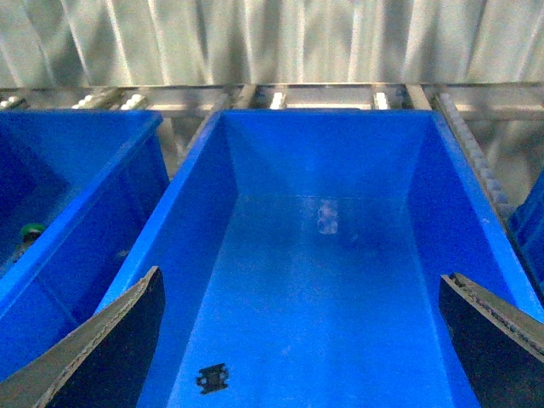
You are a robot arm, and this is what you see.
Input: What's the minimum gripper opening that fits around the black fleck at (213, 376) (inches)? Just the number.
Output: 1.6
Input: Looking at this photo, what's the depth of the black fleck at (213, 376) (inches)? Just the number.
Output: 15.5
